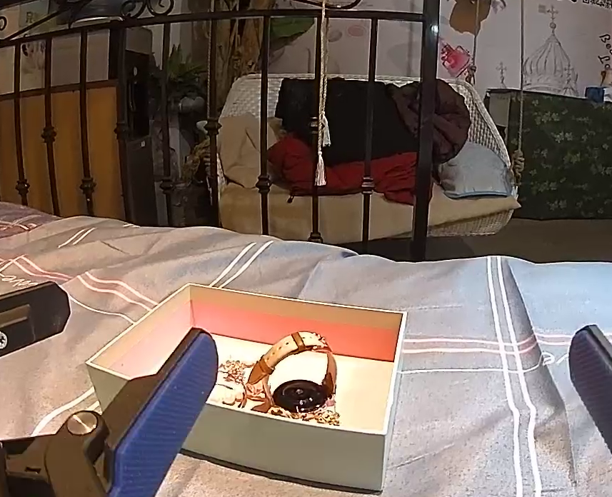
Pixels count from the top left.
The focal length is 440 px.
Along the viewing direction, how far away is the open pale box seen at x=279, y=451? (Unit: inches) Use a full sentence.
The camera sees the open pale box seen at x=279, y=451 at a depth of 9.2 inches.

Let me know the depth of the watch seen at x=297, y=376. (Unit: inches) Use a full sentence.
The watch seen at x=297, y=376 sits 13.5 inches from the camera.

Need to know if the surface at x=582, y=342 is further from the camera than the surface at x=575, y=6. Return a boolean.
false

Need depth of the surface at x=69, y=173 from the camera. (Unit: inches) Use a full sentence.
The surface at x=69, y=173 lies at roughly 38.2 inches from the camera.

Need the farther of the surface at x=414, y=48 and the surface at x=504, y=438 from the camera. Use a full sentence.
Of the two, the surface at x=414, y=48 and the surface at x=504, y=438, the farther is the surface at x=414, y=48.

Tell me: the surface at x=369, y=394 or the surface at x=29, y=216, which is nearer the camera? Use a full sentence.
In this photo, of the surface at x=369, y=394 and the surface at x=29, y=216, the one closer to the camera is the surface at x=369, y=394.

